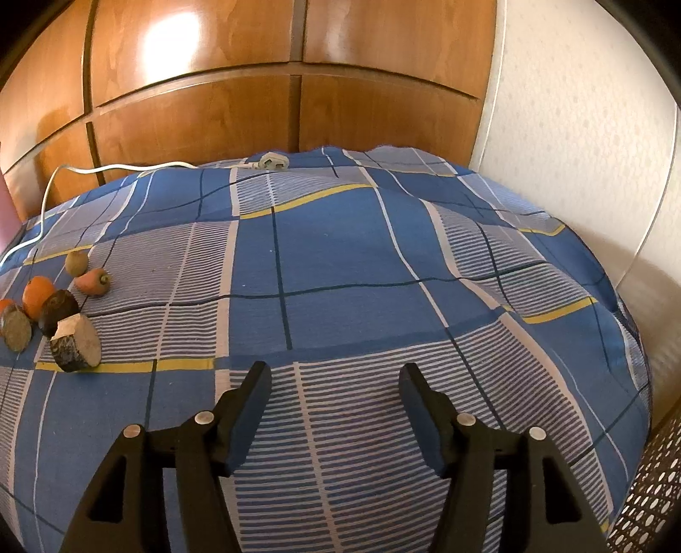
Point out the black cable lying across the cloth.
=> The cable is white, not black
which is nearer, the point at (453, 309) or the point at (531, 165)
Use a full sentence.
=> Checking the point at (453, 309) against the point at (531, 165), the one with less depth is the point at (453, 309).
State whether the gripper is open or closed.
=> Open
What is the distance between the camera and the plug at (273, 162) (inches)? Use a full sentence.
=> By my estimate, the plug at (273, 162) is 11.6 in from the camera.
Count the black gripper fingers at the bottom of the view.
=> Two
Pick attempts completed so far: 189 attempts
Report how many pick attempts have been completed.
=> 189 attempts have been completed so far.
